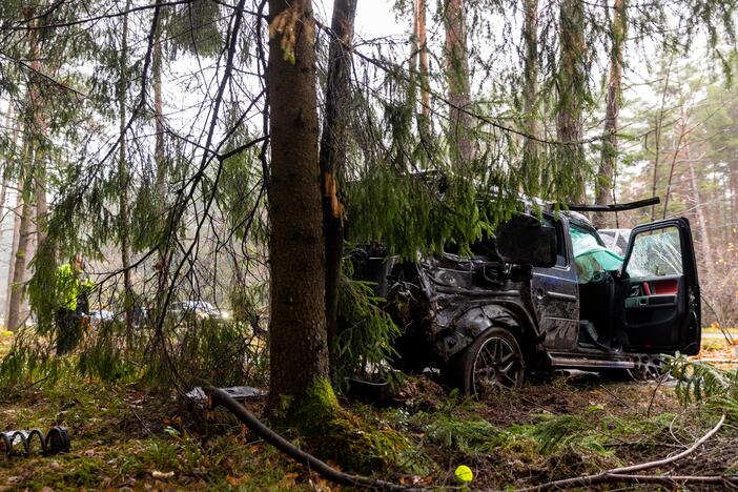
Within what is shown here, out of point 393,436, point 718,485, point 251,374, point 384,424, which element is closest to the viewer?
point 718,485

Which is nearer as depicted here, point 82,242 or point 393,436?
point 393,436

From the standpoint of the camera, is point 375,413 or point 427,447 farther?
point 375,413

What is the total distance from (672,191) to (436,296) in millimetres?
23007

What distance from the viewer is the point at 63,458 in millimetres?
3137

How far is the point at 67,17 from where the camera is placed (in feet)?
15.3

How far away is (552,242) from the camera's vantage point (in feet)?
20.0

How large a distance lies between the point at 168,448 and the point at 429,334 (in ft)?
8.59

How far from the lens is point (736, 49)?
13.9ft

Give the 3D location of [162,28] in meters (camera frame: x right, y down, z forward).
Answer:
(-1.88, -1.98, 4.92)

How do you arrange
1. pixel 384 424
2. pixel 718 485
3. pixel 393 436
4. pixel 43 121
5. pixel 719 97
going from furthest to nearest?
pixel 719 97 > pixel 43 121 > pixel 384 424 > pixel 393 436 > pixel 718 485

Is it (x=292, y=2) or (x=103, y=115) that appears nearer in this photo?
(x=292, y=2)

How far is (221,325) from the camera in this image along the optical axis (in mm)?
4594

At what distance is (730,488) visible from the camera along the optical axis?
8.80ft

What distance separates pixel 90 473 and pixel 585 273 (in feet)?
20.2

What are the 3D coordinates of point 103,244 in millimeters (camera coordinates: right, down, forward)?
(-2195, -13, 4469)

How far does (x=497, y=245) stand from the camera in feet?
18.9

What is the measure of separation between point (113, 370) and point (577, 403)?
4.44m

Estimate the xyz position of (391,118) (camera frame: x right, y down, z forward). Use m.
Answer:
(0.16, -0.91, 3.87)

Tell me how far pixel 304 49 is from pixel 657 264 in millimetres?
5189

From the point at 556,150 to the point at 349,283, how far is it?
6.51ft

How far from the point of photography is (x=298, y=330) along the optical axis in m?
3.55

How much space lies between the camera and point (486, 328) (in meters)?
5.36
